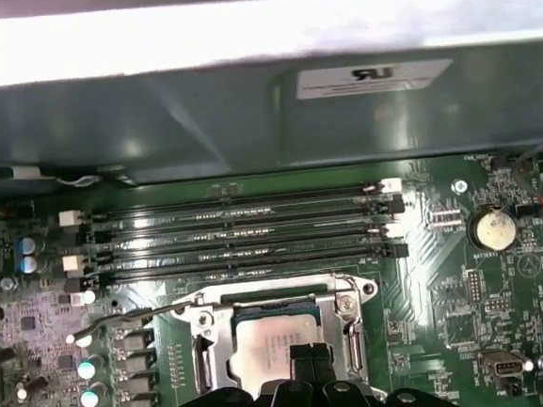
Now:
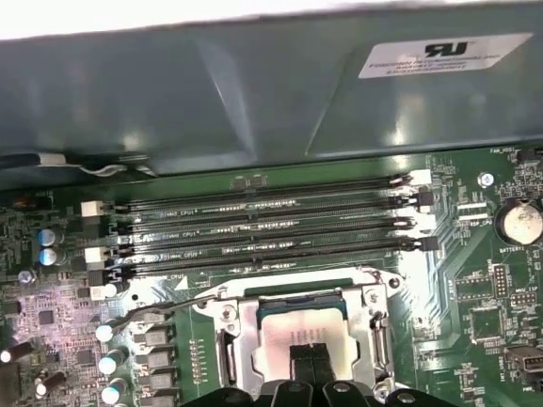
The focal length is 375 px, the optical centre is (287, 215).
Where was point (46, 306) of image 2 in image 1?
[28, 313]
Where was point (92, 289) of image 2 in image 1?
[72, 295]
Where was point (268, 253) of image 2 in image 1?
[244, 260]
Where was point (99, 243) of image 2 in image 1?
[79, 251]
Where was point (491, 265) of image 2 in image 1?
[465, 271]
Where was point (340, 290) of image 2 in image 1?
[313, 297]
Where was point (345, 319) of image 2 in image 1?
[319, 324]
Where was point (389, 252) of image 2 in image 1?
[362, 258]
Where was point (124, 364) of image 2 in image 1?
[104, 368]
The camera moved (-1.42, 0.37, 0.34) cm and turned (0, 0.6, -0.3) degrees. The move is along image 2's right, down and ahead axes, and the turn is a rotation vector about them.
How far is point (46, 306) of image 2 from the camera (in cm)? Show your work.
In image 1: (28, 313)
Lens distortion: small
With the camera's turn undone = (28, 313) rotated by (0, -0.6, 0.3) degrees = (22, 312)
Shift in x = 22 - 46 = -24 px
Pixels from centre = 22 - 287 = -265 px
Depth = (focal length * move right - pixels from centre * move ahead) / shift = (375 * (-1.42) - (-265) * 0.34) / (-24) = (-532.5 - (-90.1)) / (-24) = -442.4 / (-24) = 18.4 cm
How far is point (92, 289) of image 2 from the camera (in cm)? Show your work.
In image 1: (72, 295)
Lens distortion: small
With the camera's turn undone = (72, 295) rotated by (0, -0.6, 0.3) degrees = (66, 294)
Shift in x = 66 - 92 = -26 px
Pixels from centre = 66 - 287 = -221 px
Depth = (focal length * move right - pixels from centre * move ahead) / shift = (375 * (-1.42) - (-221) * 0.34) / (-26) = (-532.5 - (-75.14)) / (-26) = -457.36 / (-26) = 17.6 cm
